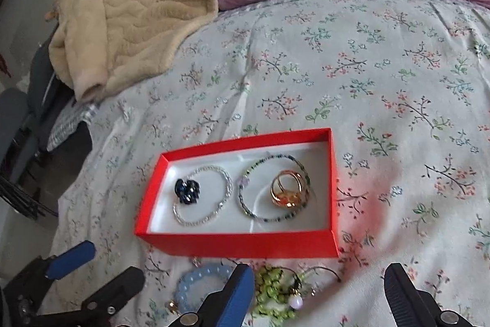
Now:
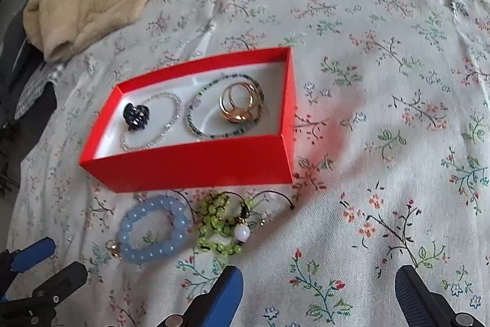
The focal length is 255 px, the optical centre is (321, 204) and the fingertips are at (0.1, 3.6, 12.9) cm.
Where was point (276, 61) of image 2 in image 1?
[318, 141]
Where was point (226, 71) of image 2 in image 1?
[271, 151]
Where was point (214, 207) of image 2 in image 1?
[270, 280]
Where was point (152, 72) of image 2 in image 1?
[197, 143]
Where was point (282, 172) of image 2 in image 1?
[329, 250]
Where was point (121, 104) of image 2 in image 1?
[169, 174]
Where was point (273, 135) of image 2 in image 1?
[323, 230]
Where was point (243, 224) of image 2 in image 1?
[296, 295]
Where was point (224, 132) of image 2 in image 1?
[276, 215]
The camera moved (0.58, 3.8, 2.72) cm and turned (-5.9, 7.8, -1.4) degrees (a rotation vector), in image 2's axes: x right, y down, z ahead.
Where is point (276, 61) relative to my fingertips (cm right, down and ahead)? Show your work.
In image 1: (318, 141)
Lens distortion: too large to triangulate
Depth ≈ 17.8 cm
Right of the camera ≈ -3.6 cm
Down from the camera ≈ -11.5 cm
From the fingertips = (right, down, depth) − fingertips = (-3.6, -11.5, 17.8) − (0.1, 3.6, 12.9) = (-3.7, -15.1, 4.9) cm
If I closed now, would that point be between the fingertips? no
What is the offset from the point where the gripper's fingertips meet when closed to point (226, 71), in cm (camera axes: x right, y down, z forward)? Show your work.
In image 1: (271, 151)
Lens distortion: too large to triangulate
Depth ≈ 17.9 cm
Right of the camera ≈ -7.8 cm
Down from the camera ≈ -11.0 cm
From the fingertips = (right, down, depth) − fingertips = (-7.8, -11.0, 17.9) − (0.1, 3.6, 12.9) = (-7.9, -14.6, 5.0) cm
If I closed now, would that point be between the fingertips? no
